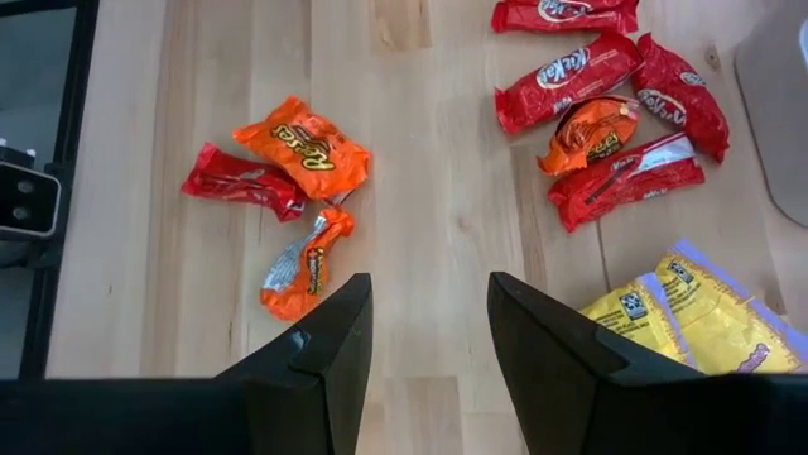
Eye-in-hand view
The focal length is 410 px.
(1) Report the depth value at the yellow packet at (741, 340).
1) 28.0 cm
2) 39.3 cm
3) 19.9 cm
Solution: 3) 19.9 cm
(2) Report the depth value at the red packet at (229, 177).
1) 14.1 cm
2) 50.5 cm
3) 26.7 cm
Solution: 3) 26.7 cm
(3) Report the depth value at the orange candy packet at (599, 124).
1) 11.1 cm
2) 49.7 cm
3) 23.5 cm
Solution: 3) 23.5 cm
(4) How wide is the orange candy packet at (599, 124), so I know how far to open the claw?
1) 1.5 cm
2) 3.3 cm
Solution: 2) 3.3 cm
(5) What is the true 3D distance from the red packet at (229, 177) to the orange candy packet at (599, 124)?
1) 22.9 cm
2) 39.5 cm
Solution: 1) 22.9 cm
